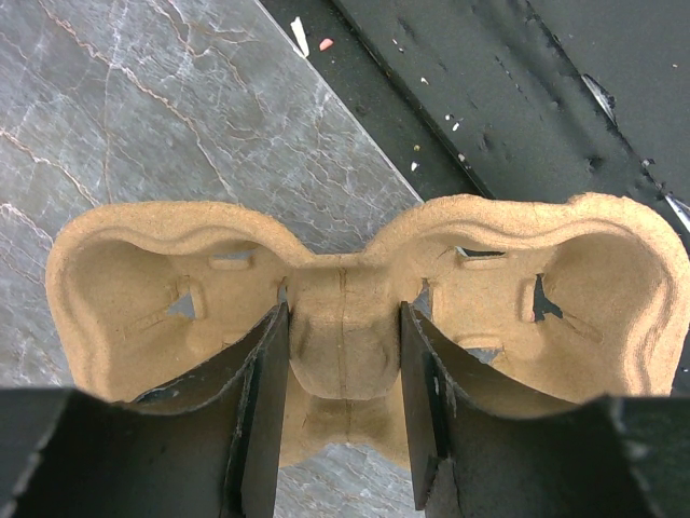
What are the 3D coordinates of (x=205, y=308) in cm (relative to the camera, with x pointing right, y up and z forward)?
(-6.4, -2.1, 18.7)

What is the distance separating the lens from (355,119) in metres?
0.205

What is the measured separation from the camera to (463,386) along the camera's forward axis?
0.256 ft

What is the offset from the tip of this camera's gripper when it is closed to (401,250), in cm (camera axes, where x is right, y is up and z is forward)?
(1.7, 2.2, -1.9)

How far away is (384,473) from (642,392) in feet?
0.550

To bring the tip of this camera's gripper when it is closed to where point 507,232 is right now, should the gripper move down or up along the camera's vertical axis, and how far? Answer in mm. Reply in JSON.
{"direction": "up", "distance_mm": 27}

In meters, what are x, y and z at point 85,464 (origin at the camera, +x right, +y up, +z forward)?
(-0.025, -0.019, 0.040)

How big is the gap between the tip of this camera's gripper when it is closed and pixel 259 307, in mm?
52

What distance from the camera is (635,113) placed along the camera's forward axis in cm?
18.3

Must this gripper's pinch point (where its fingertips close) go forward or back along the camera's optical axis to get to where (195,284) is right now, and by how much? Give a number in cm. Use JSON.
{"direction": "forward", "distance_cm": 3.3}

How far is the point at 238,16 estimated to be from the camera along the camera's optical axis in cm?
19.5

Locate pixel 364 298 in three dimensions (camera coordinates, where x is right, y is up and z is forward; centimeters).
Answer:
(0.4, -1.2, 13.5)

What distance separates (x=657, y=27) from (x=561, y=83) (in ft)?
0.132

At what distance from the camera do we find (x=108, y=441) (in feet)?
0.140

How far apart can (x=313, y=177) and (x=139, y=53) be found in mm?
104

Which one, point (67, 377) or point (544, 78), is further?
point (67, 377)

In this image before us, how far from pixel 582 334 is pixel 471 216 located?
0.235 feet

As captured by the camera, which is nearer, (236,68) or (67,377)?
(236,68)

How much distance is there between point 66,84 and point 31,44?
0.024m

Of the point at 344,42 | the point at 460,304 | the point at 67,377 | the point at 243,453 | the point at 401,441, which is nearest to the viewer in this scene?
the point at 243,453

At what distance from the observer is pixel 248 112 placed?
0.679 feet

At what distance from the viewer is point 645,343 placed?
5.13 inches

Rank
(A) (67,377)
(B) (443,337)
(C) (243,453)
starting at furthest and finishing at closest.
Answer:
(A) (67,377)
(B) (443,337)
(C) (243,453)

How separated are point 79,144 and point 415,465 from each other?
8.97 inches

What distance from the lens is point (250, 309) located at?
0.608 feet

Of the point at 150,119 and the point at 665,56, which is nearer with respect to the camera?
the point at 665,56

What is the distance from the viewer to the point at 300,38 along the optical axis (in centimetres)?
19.7
